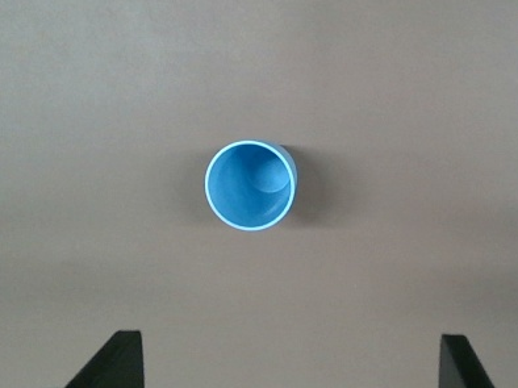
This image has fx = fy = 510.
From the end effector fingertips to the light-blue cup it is 38.8cm.
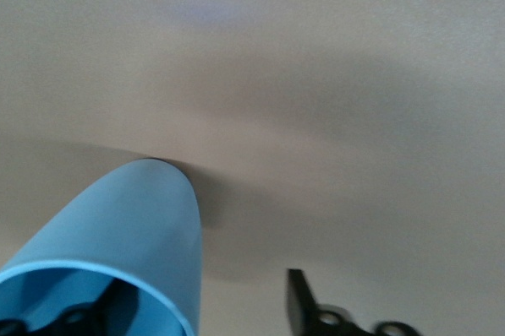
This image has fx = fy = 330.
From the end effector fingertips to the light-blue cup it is 6.4cm.
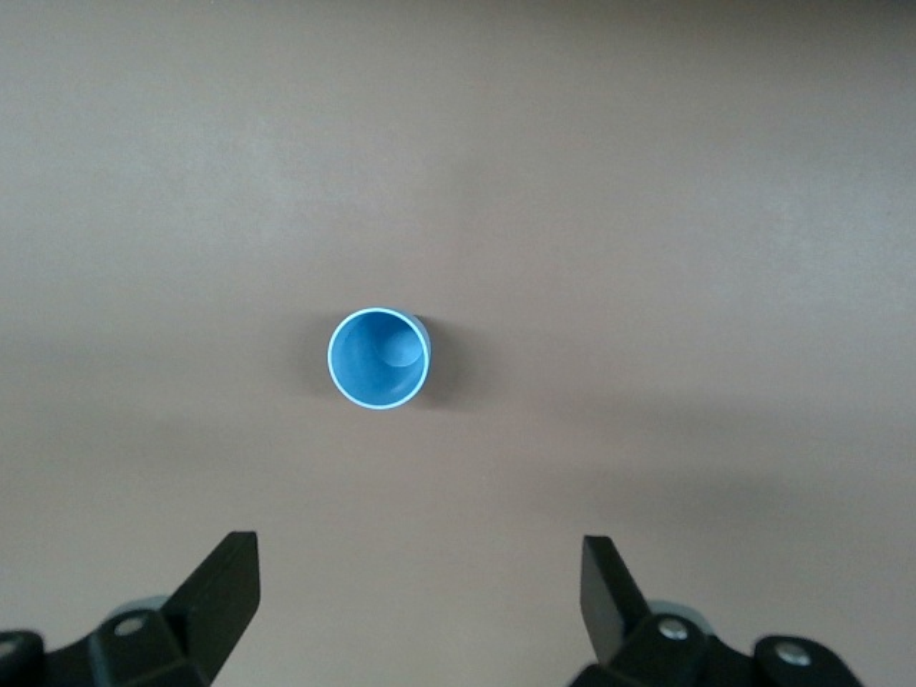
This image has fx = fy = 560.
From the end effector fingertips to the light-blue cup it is 37.5cm.
